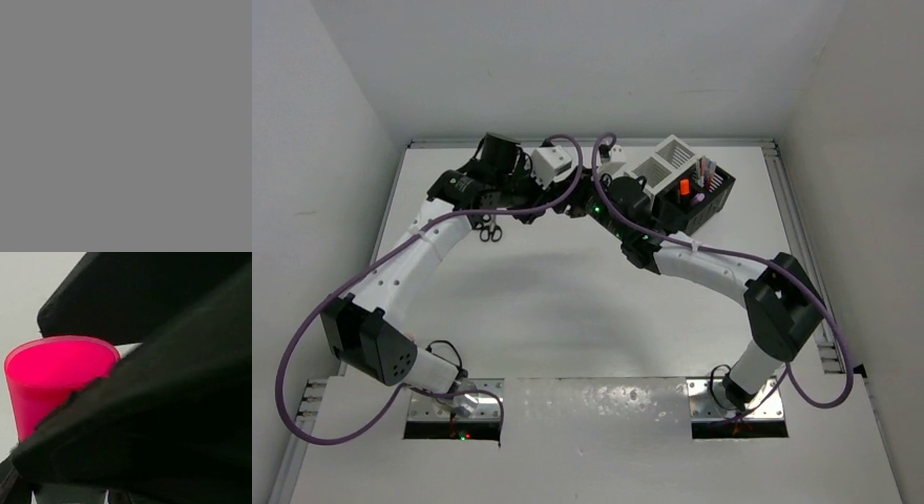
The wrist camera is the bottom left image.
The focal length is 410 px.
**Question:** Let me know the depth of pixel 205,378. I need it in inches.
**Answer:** 2.2 in

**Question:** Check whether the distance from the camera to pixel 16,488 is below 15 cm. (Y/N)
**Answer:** Y

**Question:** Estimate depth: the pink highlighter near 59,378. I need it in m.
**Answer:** 0.089 m

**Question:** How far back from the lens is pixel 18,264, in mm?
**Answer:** 391 mm

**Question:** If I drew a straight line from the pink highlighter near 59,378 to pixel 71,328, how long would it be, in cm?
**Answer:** 3.2 cm

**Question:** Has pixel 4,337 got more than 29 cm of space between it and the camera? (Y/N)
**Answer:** Y

